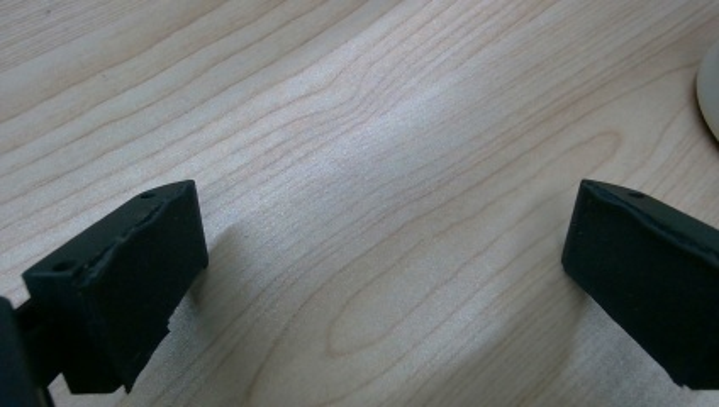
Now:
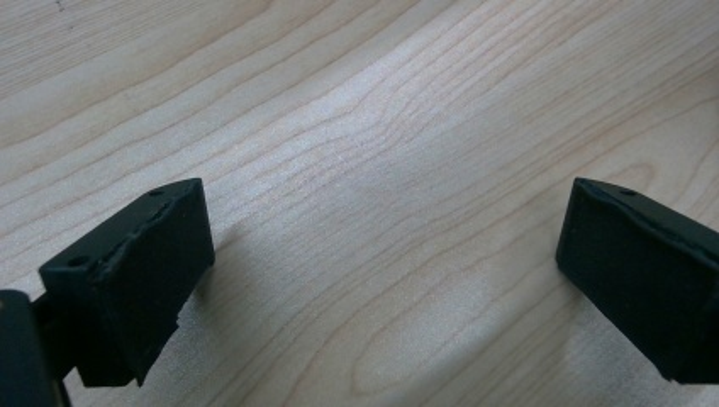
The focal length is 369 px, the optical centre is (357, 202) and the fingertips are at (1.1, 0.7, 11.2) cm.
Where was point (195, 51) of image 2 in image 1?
[173, 33]
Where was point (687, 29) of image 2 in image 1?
[655, 3]
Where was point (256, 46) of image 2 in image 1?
[233, 27]
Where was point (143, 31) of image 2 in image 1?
[121, 14]
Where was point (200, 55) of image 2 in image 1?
[178, 36]
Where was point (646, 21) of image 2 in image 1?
out of view
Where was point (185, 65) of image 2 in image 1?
[163, 46]
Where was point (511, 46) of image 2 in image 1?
[483, 22]
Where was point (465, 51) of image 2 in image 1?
[438, 28]
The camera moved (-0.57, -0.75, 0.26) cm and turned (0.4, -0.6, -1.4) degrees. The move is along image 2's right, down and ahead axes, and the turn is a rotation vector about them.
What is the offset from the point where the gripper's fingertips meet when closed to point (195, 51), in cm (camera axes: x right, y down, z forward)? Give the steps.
In image 1: (173, 33)
Lens distortion: small
With the camera's turn undone = (173, 33) rotated by (-0.4, 0.6, 1.4) degrees = (182, 33)
Parallax in y = 33 - 51 = -18 px
Pixels from centre = 33 - 202 = -169 px
Depth = (focal length · move down - pixels from centre · move ahead) / parallax = (369 · (-0.75) - (-169) · 0.26) / (-18) = (-276.75 - (-43.94)) / (-18) = -232.81 / (-18) = 12.9 cm
Right of the camera = (x - centre x) · depth / focal length = (195 - 357) · 12.9 / 369 = -5.7 cm
Down from the camera = (y - centre y) · depth / focal length = (51 - 202) · 12.9 / 369 = -5.3 cm
Offset = (right, down, depth) - fingertips = (-5.7, -5.3, 12.9) - (1.1, 0.7, 11.2) = (-6.8, -6.0, 1.7) cm
Would the fingertips close on that exact spot? no
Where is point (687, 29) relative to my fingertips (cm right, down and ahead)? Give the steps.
In image 1: (655, 3)
Lens distortion: small
With the camera's turn undone = (655, 3) rotated by (-0.4, 0.6, 1.4) degrees = (665, 12)
Parallax in x = 665 - 687 = -22 px
Pixels from centre = 665 - 357 = 308 px
Depth = (focal length · move right - pixels from centre · move ahead) / parallax = (369 · (-0.57) - 308 · 0.26) / (-22) = (-210.33 - 80.08) / (-22) = -290.41 / (-22) = 13.2 cm
Right of the camera = (x - centre x) · depth / focal length = (687 - 357) · 13.2 / 369 = 11.8 cm
Down from the camera = (y - centre y) · depth / focal length = (29 - 202) · 13.2 / 369 = -6.2 cm
Offset = (right, down, depth) - fingertips = (11.8, -6.2, 13.2) - (1.1, 0.7, 11.2) = (10.7, -6.9, 2.0) cm
Would the fingertips close on that exact spot? no
